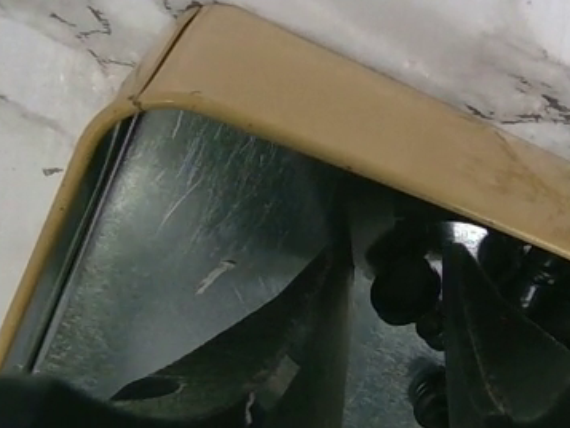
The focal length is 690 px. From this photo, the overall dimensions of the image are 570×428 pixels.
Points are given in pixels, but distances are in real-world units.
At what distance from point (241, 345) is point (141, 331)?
2.97 inches

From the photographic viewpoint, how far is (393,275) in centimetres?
14.3

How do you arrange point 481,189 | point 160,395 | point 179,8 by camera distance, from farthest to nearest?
point 179,8
point 481,189
point 160,395

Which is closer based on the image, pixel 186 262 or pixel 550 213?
pixel 550 213

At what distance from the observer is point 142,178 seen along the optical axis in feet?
0.47

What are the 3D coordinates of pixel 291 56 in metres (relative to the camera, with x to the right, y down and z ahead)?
(0.001, -0.026, 0.117)

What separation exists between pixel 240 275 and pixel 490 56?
0.07 meters

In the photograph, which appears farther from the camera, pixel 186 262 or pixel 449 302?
pixel 186 262

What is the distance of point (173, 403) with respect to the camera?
0.07 metres

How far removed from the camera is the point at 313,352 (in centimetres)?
9.7

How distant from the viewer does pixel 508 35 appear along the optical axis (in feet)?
0.43

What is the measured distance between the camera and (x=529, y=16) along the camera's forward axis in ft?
0.42

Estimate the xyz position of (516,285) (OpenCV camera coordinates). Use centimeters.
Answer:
(4.8, 1.5, 14.0)

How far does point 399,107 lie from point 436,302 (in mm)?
46

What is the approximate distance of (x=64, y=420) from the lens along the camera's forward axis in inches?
1.61

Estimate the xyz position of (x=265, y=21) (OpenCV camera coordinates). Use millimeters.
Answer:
(-3, -36, 130)

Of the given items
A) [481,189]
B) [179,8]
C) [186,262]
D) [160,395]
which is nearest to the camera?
[160,395]

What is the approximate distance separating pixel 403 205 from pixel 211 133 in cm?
4.2

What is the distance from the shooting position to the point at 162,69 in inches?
3.75

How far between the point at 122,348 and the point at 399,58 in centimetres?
8.9

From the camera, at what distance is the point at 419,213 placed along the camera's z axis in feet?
0.48

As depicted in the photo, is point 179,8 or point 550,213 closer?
point 550,213

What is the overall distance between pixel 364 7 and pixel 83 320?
0.295 ft
